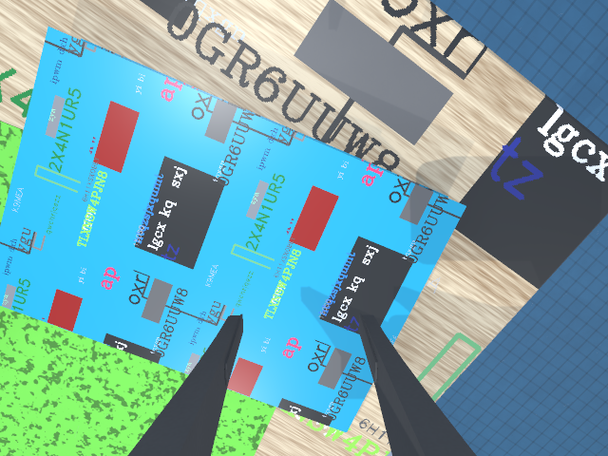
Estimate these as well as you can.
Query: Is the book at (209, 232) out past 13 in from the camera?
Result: nope
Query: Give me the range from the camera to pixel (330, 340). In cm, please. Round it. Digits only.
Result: 22
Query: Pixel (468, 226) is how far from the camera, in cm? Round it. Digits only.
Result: 23
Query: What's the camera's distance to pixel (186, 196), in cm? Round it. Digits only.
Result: 20
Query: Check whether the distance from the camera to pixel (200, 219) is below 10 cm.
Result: nope
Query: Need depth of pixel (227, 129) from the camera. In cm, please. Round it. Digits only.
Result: 19
